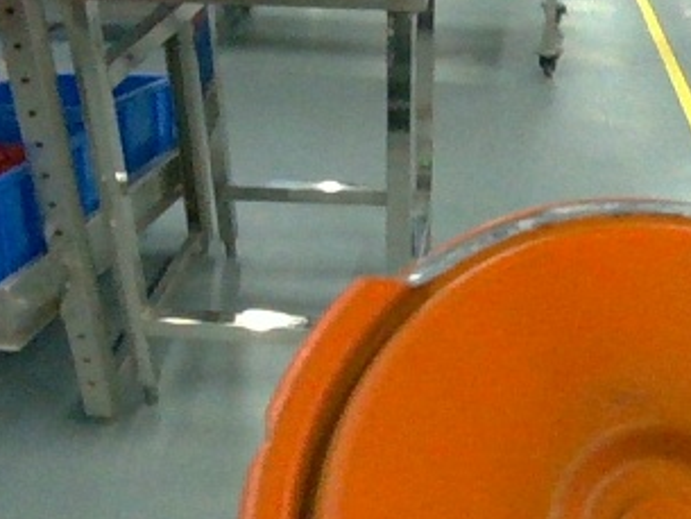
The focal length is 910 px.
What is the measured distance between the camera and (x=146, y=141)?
6.927ft

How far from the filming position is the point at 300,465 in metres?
0.077

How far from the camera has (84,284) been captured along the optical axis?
154.5 centimetres

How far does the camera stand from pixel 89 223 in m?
1.663

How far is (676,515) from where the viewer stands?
0.075 metres

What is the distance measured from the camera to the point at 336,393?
7.9 cm

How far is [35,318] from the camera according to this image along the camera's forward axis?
1.479 meters

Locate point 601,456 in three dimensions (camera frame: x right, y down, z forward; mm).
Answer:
(23, 18, 79)

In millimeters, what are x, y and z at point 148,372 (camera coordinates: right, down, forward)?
(-360, 212, 1722)

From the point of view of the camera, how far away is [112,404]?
167.1 centimetres

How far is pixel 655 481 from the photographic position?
0.252 feet

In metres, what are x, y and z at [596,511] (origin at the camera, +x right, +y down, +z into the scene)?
(0.022, 0.022, 0.077)
